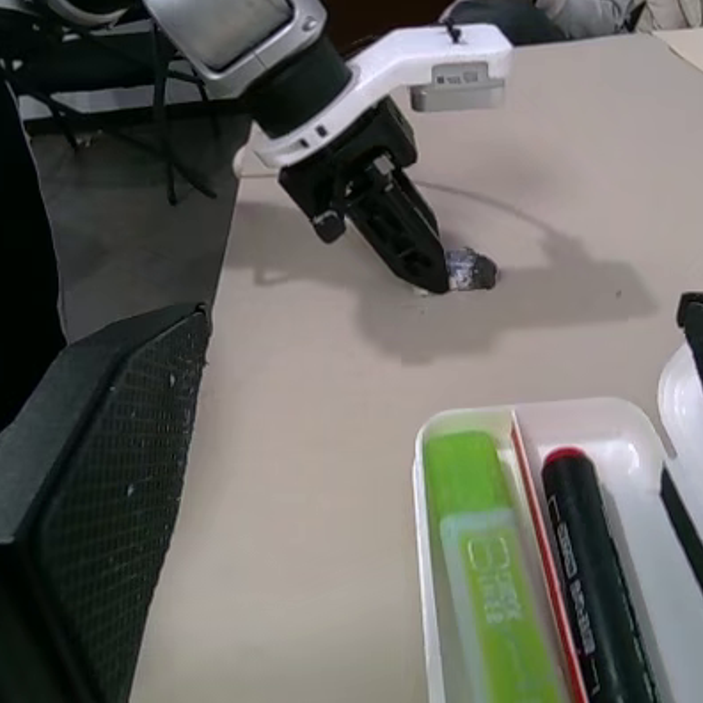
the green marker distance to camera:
0.19 metres.
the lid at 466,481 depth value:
0.24 metres.
